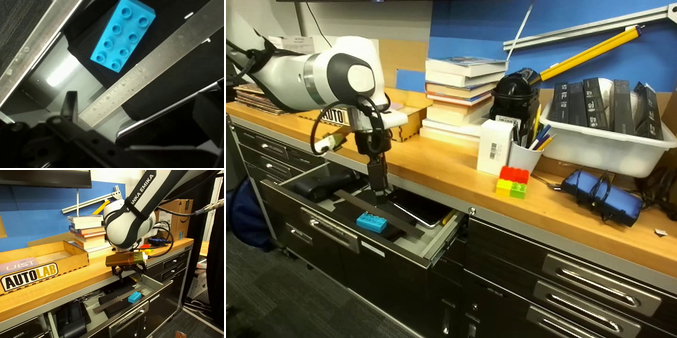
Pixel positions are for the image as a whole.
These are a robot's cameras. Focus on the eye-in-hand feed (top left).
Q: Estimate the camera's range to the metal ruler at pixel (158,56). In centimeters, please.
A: The metal ruler at pixel (158,56) sits about 22.5 cm away.
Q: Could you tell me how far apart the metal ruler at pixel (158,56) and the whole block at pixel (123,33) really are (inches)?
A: That's roughly 1.8 in.
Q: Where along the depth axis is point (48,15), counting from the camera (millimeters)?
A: The camera is 180 mm from point (48,15).
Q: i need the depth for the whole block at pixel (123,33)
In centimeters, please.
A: 20.5 cm from the camera.
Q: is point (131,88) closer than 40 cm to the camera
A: Yes.
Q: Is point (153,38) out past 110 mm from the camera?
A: Yes.
